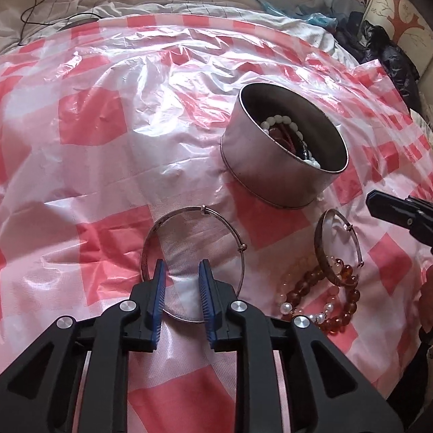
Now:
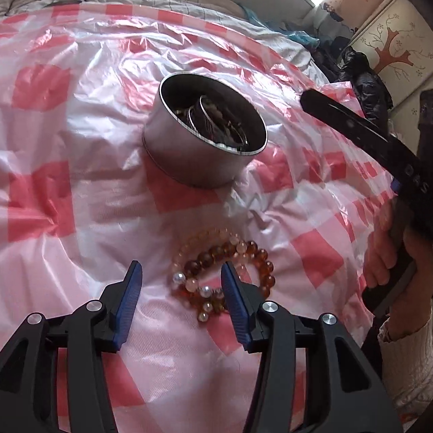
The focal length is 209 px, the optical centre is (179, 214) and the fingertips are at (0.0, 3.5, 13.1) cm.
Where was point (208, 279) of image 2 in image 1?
[304, 306]
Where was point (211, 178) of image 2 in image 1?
[302, 197]
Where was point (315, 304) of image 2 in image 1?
[390, 311]
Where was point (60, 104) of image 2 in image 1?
[119, 134]
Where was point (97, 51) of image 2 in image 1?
[141, 68]
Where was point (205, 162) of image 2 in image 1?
[297, 180]
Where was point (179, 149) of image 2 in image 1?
[271, 169]
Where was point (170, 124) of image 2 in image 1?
[261, 143]
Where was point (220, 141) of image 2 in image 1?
[302, 157]
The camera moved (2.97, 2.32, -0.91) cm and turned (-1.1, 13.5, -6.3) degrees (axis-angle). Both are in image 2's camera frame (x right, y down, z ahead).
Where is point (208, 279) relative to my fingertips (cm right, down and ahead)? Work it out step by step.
In image 1: (304, 306)
Lens distortion: too large to triangulate
Depth by eye ≈ 13.9 cm
Right of the camera ≈ 2.0 cm
Down from the camera ≈ 4.5 cm
Offset = (right, down, depth) - fingertips = (2.0, 4.5, 13.9) - (0.0, 3.5, 13.1) = (2.0, 1.0, 0.8) cm
If I closed now, would that point be between the fingertips? maybe
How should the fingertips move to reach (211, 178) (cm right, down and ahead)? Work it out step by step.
In image 1: (302, 197)
Lens distortion: too large to triangulate
Depth by eye ≈ 15.5 cm
Right of the camera = (x - centre x) · depth / focal length = (211 - 179) · 15.5 / 209 = 2.4 cm
Down from the camera = (y - centre y) · depth / focal length = (178 - 214) · 15.5 / 209 = -2.7 cm
Offset = (right, down, depth) - fingertips = (2.4, -2.7, 15.5) - (0.0, 3.5, 13.1) = (2.4, -6.2, 2.4) cm
If I closed now, would that point be between the fingertips? no
